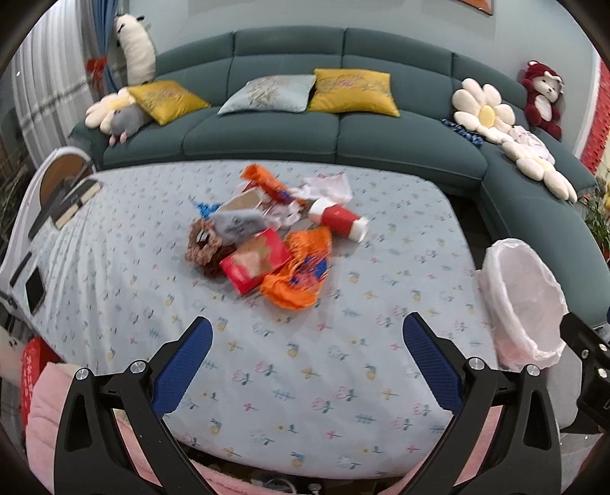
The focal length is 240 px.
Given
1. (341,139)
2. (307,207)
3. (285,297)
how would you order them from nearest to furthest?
1. (285,297)
2. (307,207)
3. (341,139)

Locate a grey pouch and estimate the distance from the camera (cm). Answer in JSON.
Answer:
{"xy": [238, 225], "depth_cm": 32.3}

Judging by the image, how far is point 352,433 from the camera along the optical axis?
19.1cm

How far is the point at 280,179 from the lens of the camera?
499mm

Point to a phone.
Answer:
(34,288)

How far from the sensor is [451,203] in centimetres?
113.5

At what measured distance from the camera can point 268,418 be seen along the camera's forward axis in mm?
203

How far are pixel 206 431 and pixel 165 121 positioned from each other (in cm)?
133.0

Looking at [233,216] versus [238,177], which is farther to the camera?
[238,177]

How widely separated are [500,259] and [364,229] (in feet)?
0.973

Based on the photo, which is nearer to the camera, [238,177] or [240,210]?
[240,210]

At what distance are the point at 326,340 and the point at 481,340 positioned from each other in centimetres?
23.0

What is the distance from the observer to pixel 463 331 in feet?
0.862

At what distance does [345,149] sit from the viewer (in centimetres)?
84.8

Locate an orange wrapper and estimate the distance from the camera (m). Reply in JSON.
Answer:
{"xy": [301, 276], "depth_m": 0.322}

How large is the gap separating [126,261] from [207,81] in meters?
1.402

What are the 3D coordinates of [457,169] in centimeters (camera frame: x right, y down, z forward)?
(63.7, -33.0, 80.2)

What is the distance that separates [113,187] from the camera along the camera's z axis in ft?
1.696

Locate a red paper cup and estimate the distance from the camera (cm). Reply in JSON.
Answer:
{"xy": [338, 220], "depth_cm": 34.7}

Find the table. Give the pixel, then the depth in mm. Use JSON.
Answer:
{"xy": [114, 267], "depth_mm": 331}

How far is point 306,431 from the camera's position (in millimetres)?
194

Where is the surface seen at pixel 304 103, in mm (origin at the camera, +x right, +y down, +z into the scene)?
(-5, -650, 918)

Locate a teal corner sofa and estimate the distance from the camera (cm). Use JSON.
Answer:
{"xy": [290, 130], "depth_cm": 85.3}
